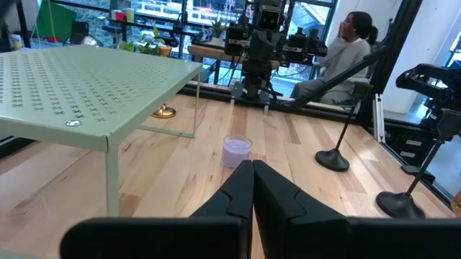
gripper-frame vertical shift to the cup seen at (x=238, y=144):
115 mm down.
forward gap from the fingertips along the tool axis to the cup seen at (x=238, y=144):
304 mm.
